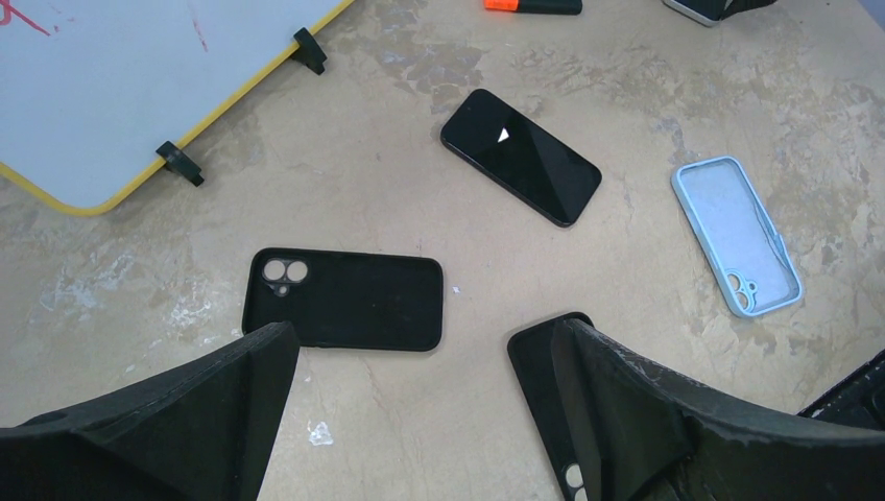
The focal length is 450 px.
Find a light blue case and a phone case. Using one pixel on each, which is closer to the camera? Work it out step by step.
Light blue case: pixel (739, 237), depth ~ 42.3 cm
Phone case: pixel (363, 303), depth ~ 35.6 cm
Comparison: 35.6 < 42.3
Closer: phone case
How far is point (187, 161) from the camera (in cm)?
34.3
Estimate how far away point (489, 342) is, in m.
0.365
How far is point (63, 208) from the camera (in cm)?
31.0
